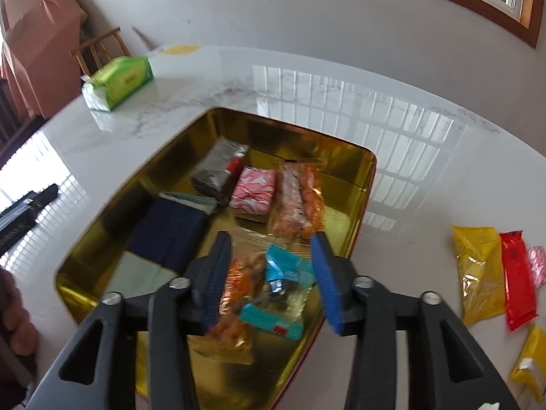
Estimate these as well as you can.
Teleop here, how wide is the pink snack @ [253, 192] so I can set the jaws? Just about 3.2 centimetres.
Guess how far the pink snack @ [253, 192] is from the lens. It's about 19.2 centimetres away.
